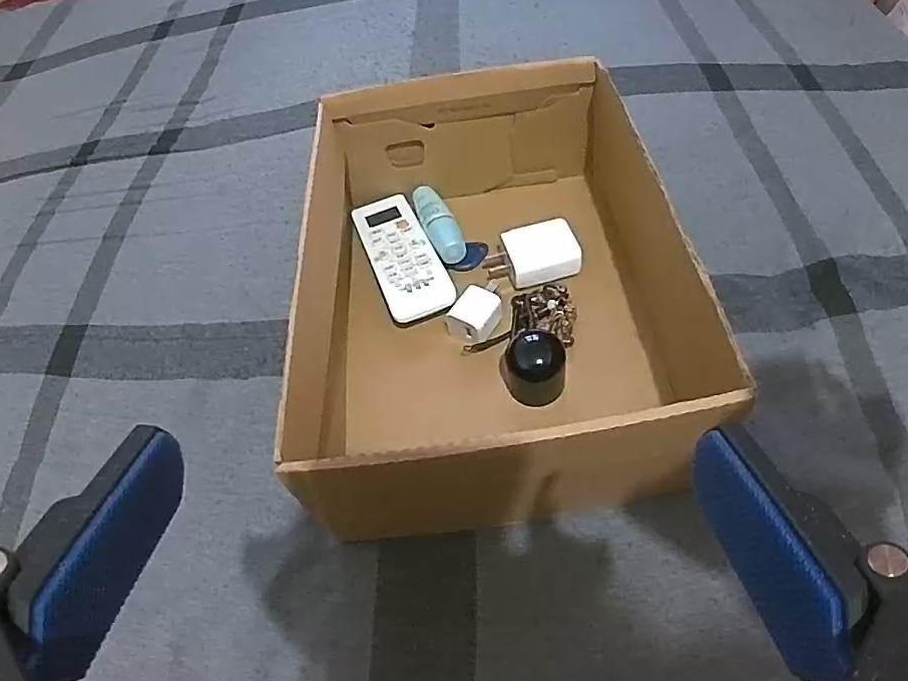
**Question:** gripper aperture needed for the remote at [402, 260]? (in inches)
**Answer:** 1.9

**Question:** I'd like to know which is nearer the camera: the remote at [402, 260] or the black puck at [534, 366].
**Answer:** black puck

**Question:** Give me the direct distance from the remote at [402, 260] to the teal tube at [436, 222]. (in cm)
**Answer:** 4.2

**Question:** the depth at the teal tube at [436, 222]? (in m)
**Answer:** 0.470

